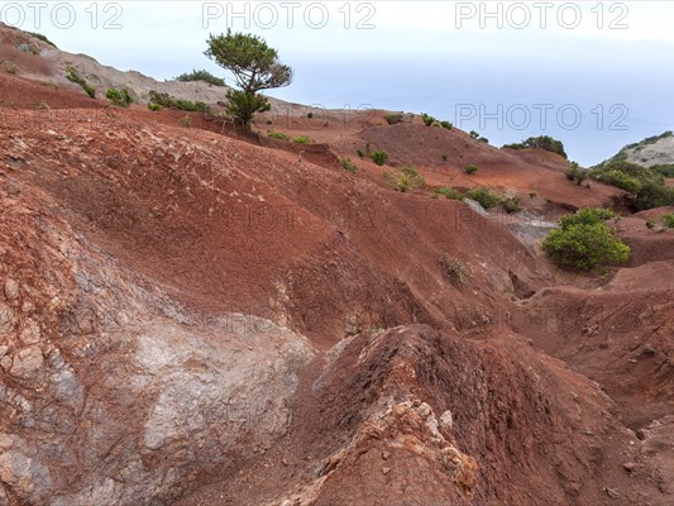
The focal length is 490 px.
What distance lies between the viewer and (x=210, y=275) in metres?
8.86

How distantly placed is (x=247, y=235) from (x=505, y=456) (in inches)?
242

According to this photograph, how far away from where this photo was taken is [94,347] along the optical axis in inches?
241

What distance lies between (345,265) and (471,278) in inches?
257

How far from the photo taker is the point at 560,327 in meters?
15.2

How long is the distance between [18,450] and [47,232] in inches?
117

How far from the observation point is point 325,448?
589cm

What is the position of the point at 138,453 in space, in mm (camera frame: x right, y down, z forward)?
(-2340, 2360, 5707)

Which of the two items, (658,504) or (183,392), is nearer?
(183,392)

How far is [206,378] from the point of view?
6.58m

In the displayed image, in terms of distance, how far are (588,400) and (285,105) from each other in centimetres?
4385

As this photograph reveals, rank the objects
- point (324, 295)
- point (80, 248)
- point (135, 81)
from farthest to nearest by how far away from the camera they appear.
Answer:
1. point (135, 81)
2. point (324, 295)
3. point (80, 248)

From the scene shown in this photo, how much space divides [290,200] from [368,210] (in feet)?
12.0

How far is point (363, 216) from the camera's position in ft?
47.9

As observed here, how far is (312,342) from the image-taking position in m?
9.20

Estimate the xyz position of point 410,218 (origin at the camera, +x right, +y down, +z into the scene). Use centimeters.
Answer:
(257, -122, 1725)

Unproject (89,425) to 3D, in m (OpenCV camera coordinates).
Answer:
(-2.90, 2.02, 5.66)

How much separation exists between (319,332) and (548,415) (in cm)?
442

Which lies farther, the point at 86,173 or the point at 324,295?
the point at 324,295

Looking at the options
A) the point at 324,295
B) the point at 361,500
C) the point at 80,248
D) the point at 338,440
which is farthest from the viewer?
the point at 324,295

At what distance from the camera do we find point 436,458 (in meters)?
5.02

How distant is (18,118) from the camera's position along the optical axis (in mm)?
9164

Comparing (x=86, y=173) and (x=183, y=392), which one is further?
(x=86, y=173)
